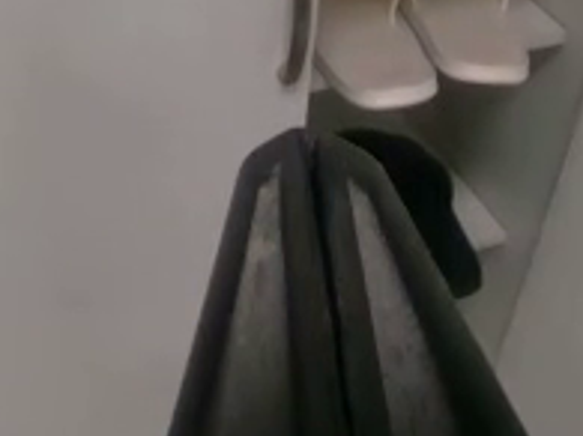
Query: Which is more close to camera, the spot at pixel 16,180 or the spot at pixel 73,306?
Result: spot at pixel 16,180
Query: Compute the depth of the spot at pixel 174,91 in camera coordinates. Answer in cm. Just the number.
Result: 60.7
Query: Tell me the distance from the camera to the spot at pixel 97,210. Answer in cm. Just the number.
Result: 64.4
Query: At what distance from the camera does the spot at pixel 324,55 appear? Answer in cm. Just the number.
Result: 74.2
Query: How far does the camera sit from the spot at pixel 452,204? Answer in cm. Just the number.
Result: 100.4
